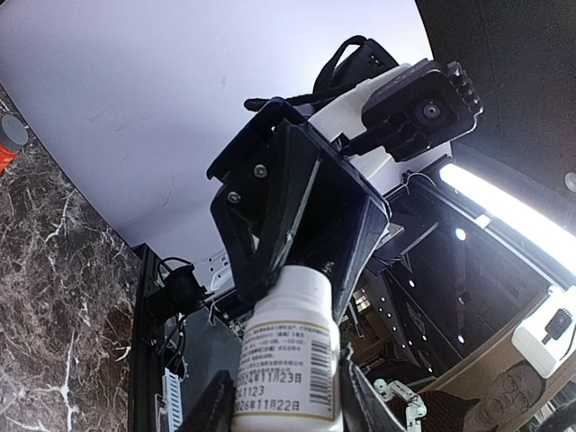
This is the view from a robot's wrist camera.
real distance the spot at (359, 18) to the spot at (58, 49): 69 centimeters.
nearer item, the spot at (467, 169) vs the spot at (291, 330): The spot at (291, 330).
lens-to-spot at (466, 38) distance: 209 centimeters.
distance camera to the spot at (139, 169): 66 centimeters.
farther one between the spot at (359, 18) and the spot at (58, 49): The spot at (359, 18).
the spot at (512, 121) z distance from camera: 208 centimeters.
